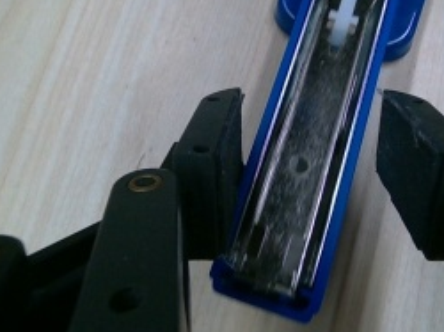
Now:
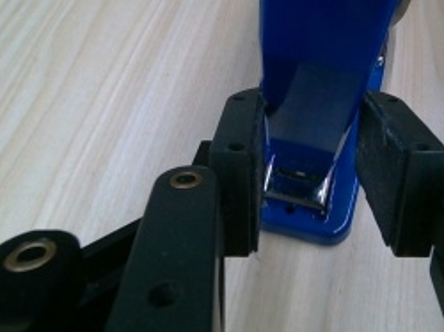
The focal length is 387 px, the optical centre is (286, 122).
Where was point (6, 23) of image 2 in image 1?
out of view
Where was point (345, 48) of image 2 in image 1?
moved
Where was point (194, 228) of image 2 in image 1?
on the gripper
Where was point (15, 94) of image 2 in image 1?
out of view
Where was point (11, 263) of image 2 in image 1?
on the gripper
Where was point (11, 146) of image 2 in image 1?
out of view
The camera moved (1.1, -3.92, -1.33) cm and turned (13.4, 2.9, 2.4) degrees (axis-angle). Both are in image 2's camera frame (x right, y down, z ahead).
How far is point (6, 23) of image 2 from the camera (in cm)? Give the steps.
Same point in image 1: out of view, so can't triangulate
Depth ~ 20.6 cm
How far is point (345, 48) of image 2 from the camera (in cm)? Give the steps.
Same point in image 1: it moved, so can't triangulate
Depth ~ 7.9 cm
